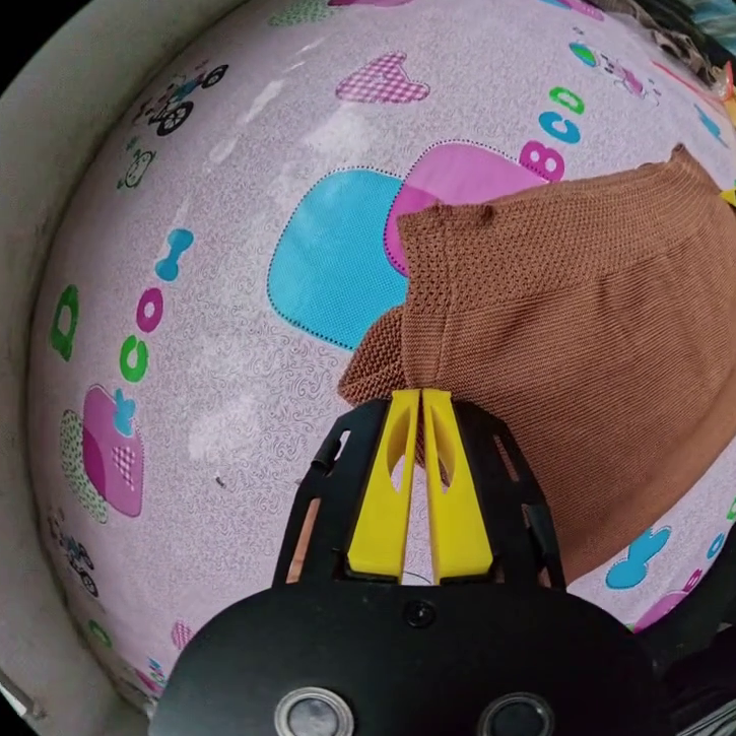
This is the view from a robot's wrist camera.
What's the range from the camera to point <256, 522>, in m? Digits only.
0.200
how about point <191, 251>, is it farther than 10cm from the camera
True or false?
True.
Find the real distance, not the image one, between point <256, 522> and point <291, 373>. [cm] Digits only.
12.3
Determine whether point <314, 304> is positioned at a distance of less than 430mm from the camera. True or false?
True.
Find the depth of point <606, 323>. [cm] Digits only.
15.3
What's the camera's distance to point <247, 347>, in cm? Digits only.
19.8
